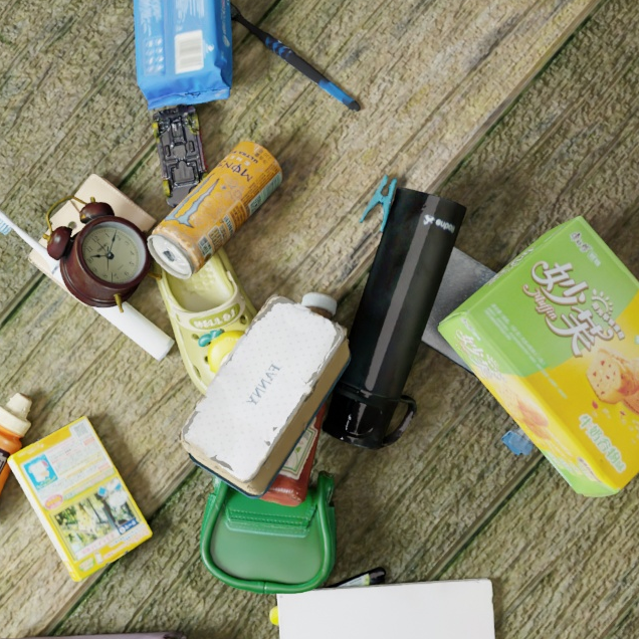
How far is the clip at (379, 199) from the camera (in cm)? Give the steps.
Edges: (397, 183), (379, 227)
Physical size across the line of sight ≈ 4.8 cm
Size in the image = √((397 - 379)² + (227 - 183)²) = 48 px
Focal length ≈ 920 px
Distance = focal length × physical size / size in the image = 920 × 4.8 / 48 = 92.0 cm
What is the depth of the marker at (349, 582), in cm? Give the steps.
Edges: (269, 619), (386, 571)
Physical size across the line of sight ≈ 12.6 cm
Size in the image = √((386 - 269)² + (619 - 571)²) = 126 px
Distance = focal length × physical size / size in the image = 920 × 12.6 / 126 = 92.0 cm
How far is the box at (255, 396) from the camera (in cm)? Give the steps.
Edges: (315, 312), (215, 474)
Physical size across the line of sight ≈ 17.1 cm
Size in the image = √((315 - 215)² + (474 - 312)²) = 190 px
Distance = focal length × physical size / size in the image = 920 × 17.1 / 190 = 82.8 cm
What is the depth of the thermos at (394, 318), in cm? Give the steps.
Edges: (432, 194), (361, 447)
Physical size across the line of sight ≈ 25.1 cm
Size in the image = √((432 - 361)² + (447 - 194)²) = 263 px
Distance = focal length × physical size / size in the image = 920 × 25.1 / 263 = 87.8 cm
